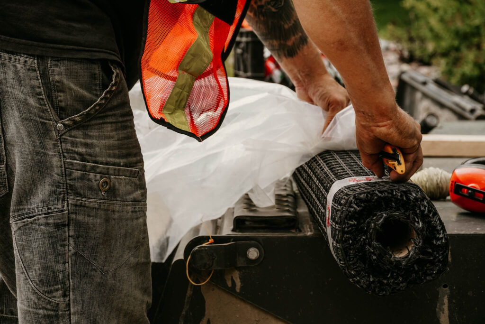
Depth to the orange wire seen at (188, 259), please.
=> Around 1448 millimeters
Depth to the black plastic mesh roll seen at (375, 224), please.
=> Around 1275 millimeters
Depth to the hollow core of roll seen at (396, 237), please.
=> Around 1365 millimeters
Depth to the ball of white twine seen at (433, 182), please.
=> Around 1705 millimeters
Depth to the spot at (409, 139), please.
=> Around 1325 millimeters
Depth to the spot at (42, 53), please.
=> Around 1216 millimeters
